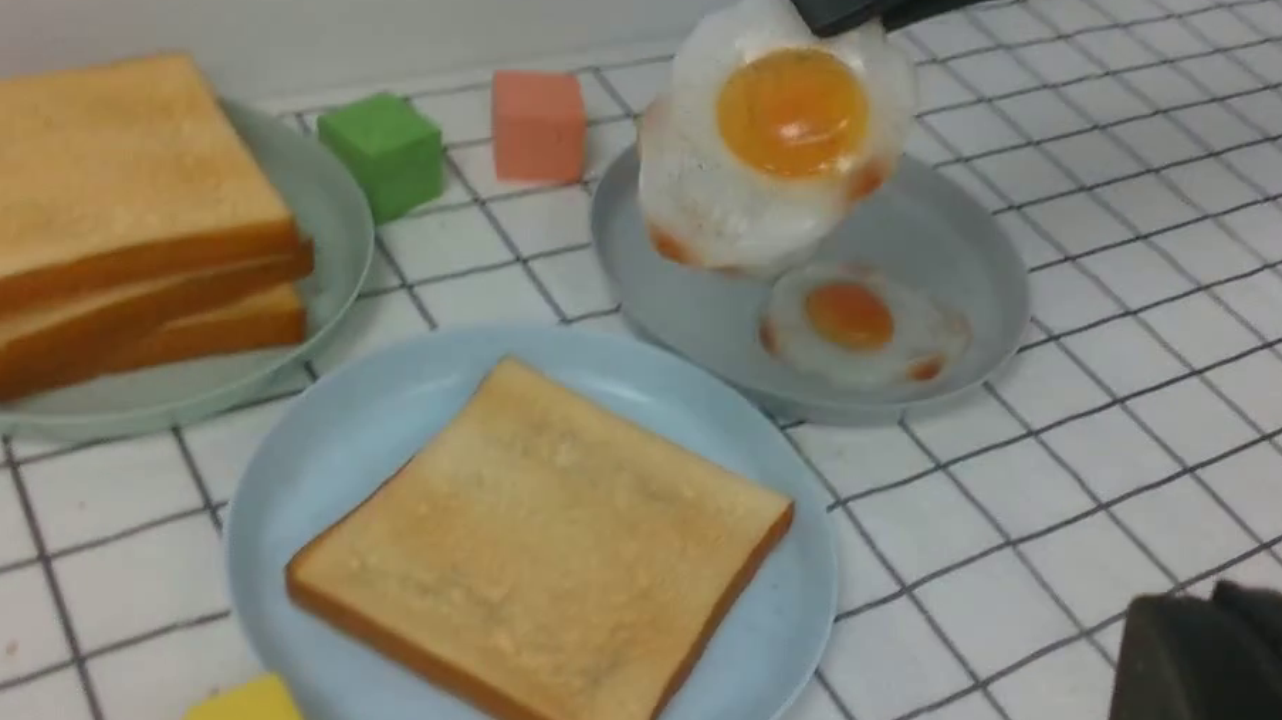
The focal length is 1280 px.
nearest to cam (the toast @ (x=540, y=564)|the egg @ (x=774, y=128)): the egg
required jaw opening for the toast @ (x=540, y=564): 110 mm
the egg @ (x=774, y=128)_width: 62 mm
